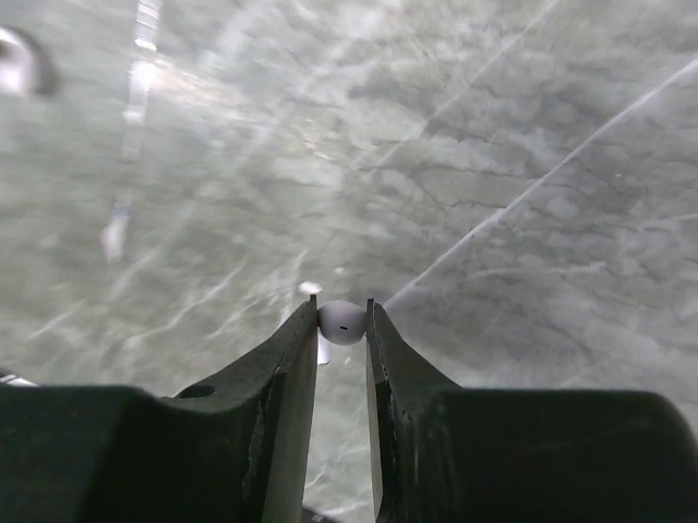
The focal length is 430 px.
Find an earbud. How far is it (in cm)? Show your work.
Position in the image: (340, 318)
Endpoints: (342, 301), (342, 344)
Size in the image = 344 - 301 = 43 px
Physical size ~ 1.6 cm
Distance = focal length * physical size / size in the image = 430 * 1.6 / 43 = 16.0 cm
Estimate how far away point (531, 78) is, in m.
0.13
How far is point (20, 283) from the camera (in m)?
0.20
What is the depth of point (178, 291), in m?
0.19
